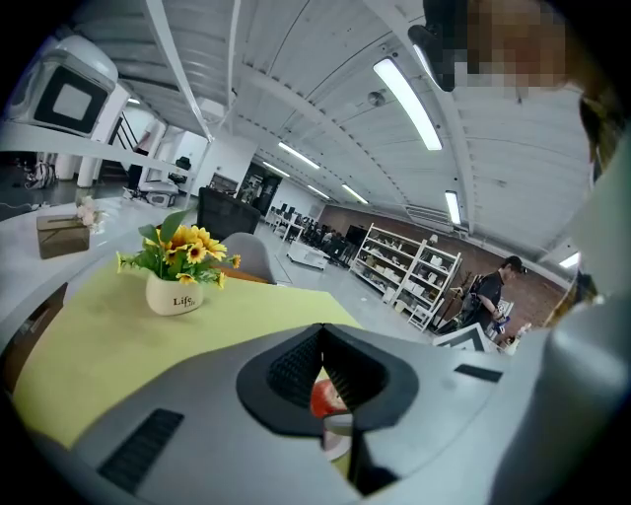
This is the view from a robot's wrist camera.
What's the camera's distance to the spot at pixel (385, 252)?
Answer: 456.6 centimeters, roughly.
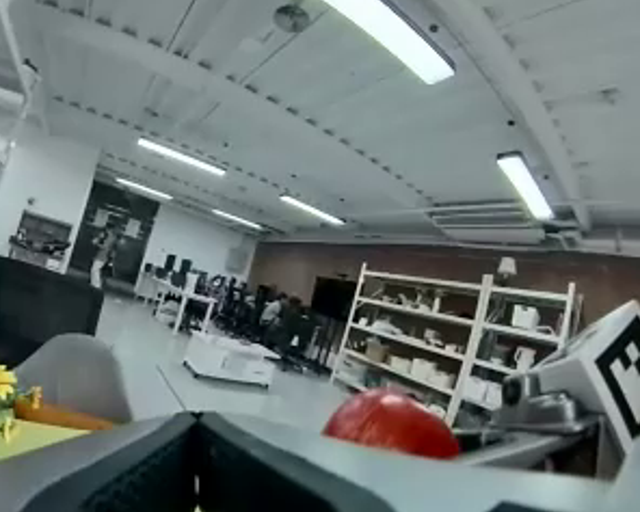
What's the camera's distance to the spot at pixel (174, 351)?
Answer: 376.1 centimeters, roughly.
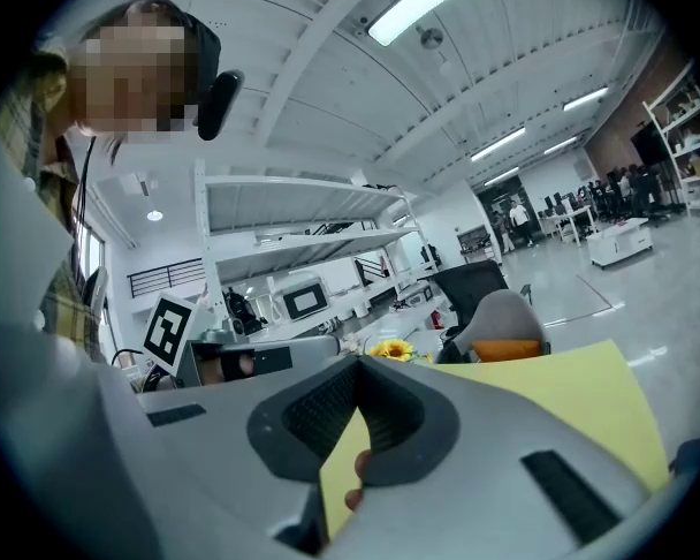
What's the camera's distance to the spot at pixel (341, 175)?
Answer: 233.4 centimeters, roughly.
